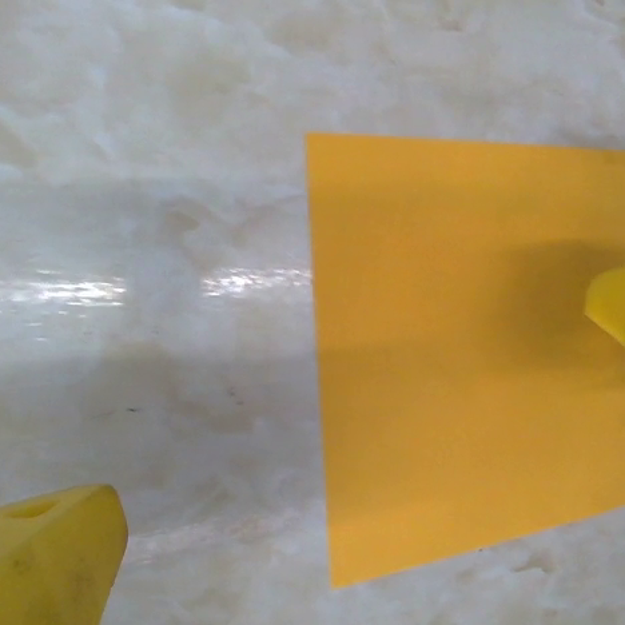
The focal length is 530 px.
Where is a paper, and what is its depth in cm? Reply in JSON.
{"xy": [484, 354], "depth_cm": 25.3}
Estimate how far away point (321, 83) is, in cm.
21.1
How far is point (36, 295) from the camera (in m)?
0.181
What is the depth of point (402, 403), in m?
0.238
